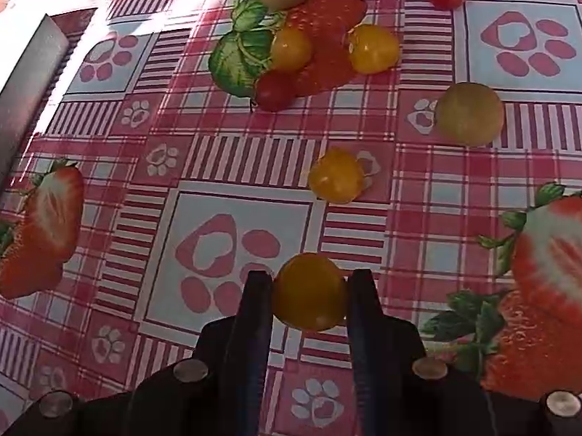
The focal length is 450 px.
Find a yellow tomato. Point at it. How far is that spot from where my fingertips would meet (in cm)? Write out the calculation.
Where the fingertips would meet: pixel (309, 295), depth ≈ 12.9 cm
Yellow tomato: pixel (308, 291), depth ≈ 11.0 cm
Forward = object depth − fingertip depth = 11.0 − 12.9 = -1.9 cm
Right of the fingertips ≈ 0.0 cm
Down from the fingertips ≈ -0.7 cm
Total distance = √(forward² + right² + down²) = √((-1.9)² + 0.0² + (-0.7)²) = 2.0 cm
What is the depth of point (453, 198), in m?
0.168
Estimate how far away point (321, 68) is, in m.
0.215
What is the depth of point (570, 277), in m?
0.141
